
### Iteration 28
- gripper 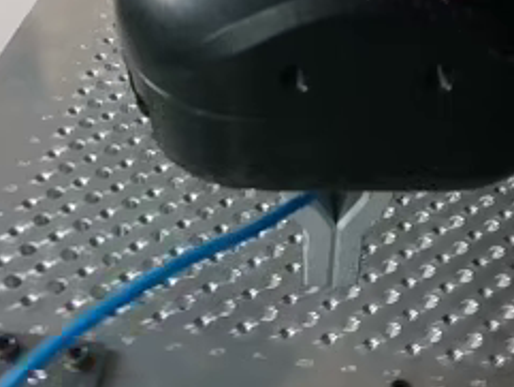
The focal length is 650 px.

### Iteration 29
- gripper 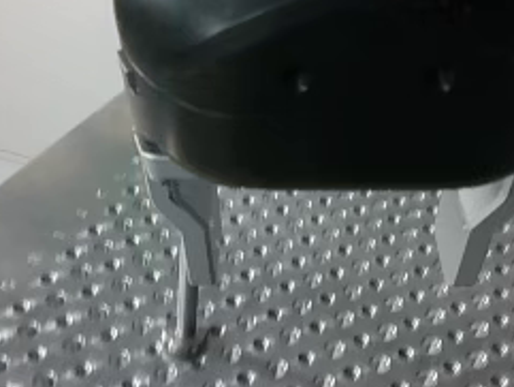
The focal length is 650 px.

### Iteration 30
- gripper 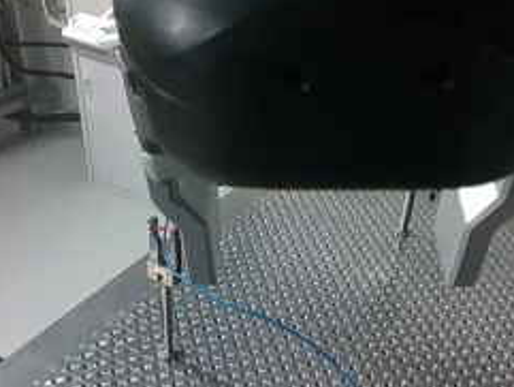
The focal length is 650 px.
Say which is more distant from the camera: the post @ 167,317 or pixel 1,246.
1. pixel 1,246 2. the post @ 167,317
1. pixel 1,246
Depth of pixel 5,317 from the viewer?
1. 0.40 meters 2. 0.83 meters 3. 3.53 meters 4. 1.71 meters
4. 1.71 meters
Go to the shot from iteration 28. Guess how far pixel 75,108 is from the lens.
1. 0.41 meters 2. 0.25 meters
1. 0.41 meters
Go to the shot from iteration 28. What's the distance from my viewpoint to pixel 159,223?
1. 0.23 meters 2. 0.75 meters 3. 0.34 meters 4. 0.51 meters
3. 0.34 meters
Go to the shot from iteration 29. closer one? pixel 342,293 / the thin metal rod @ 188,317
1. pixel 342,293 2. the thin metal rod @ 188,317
2. the thin metal rod @ 188,317
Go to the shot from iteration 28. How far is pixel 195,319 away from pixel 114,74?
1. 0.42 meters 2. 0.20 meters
2. 0.20 meters
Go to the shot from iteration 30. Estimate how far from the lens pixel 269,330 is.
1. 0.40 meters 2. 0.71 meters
2. 0.71 meters
